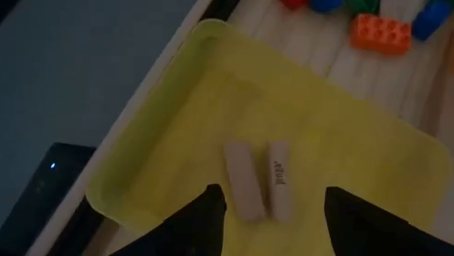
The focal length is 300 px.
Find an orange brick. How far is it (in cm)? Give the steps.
Location: (379, 34)
Edge pixels: (351, 28), (410, 41)
Apparent span = √((410 − 351)² + (41 − 28)²) = 60 px
Actual span ≈ 6.9 cm
Depth = focal length × actual span ÷ apparent span = 300 × 6.9 ÷ 60 = 34.5 cm
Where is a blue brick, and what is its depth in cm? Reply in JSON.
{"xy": [436, 13], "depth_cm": 33.7}
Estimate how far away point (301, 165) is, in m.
0.306
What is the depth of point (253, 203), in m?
0.273
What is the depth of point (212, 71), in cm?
31.5
